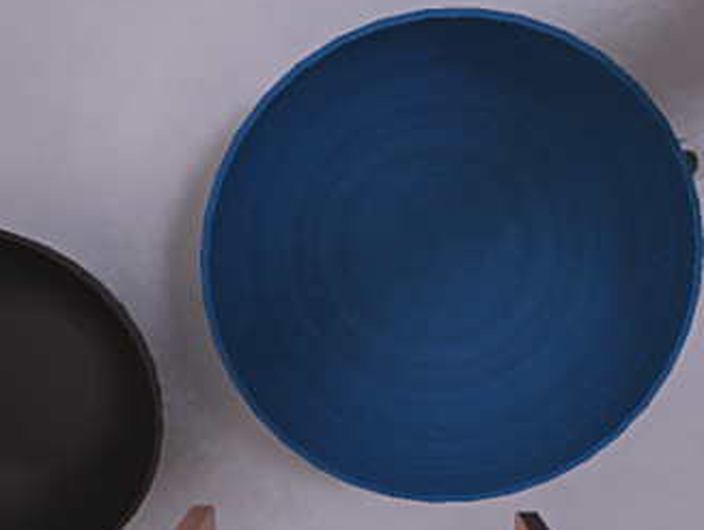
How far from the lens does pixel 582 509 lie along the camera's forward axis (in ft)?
1.156

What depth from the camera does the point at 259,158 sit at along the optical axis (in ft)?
0.927

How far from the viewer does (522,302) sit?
1.076 ft

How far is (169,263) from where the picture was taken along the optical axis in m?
0.336

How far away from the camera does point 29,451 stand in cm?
34.9

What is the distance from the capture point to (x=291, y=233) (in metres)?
0.315

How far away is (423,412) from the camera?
1.050ft
